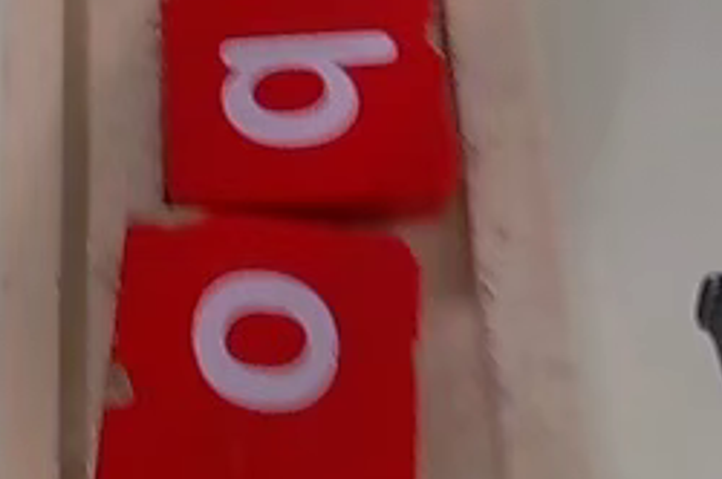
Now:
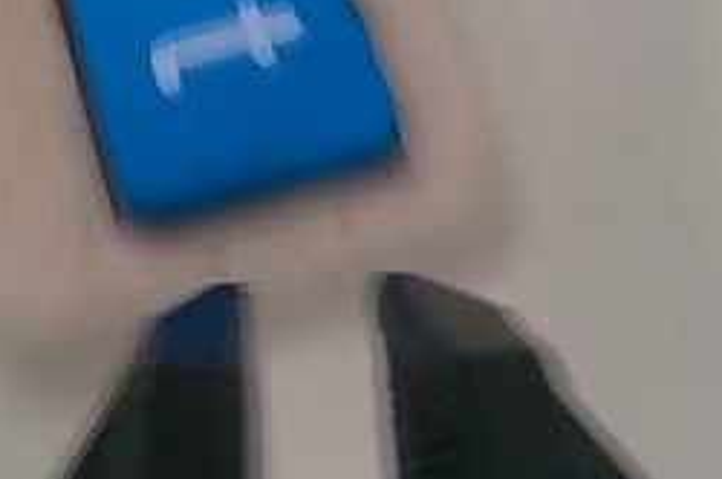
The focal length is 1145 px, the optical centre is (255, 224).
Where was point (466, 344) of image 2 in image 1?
on the gripper
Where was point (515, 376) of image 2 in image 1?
on the gripper
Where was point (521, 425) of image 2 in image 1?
on the gripper
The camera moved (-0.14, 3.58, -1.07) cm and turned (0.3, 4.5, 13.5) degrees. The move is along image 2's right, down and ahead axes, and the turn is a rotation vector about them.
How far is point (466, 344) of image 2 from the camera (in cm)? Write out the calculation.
Match in image 1: it moves with the camera, so can't triangulate
Estimated depth ≈ 7.9 cm
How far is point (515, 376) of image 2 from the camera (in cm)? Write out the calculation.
Match in image 1: it moves with the camera, so can't triangulate
Estimated depth ≈ 7.5 cm
